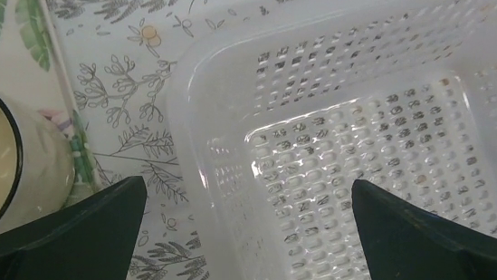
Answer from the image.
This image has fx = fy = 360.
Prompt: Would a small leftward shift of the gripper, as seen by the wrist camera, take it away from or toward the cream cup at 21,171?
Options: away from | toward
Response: toward

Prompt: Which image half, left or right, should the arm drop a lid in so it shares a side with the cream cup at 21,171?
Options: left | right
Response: left

